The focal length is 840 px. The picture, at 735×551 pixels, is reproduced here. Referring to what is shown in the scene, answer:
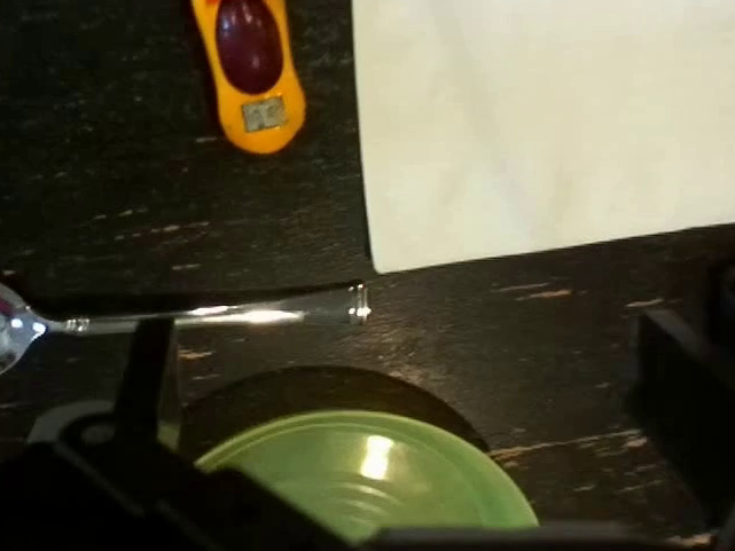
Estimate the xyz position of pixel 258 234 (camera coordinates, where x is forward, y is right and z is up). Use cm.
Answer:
(31.8, -4.2, 1.6)

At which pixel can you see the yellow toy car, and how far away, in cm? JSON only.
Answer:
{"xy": [249, 47], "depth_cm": 27.8}

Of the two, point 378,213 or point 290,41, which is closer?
point 290,41

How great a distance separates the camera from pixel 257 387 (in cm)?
33.6

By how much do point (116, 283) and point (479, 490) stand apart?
17.1 centimetres

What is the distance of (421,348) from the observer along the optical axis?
0.35 m

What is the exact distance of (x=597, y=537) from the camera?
10.3cm

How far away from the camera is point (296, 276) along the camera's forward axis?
0.33 m

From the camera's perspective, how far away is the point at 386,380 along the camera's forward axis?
0.35 m

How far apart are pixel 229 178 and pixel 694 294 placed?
0.645 feet

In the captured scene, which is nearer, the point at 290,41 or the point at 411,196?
the point at 290,41

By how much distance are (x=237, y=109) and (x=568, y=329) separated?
164 mm

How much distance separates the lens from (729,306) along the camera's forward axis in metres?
0.36

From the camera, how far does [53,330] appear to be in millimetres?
310

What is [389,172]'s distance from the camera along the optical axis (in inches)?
12.69

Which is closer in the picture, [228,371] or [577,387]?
[228,371]

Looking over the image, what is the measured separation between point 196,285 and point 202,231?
0.071 ft

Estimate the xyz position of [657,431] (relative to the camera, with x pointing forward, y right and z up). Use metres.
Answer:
(0.159, 0.051, -0.028)
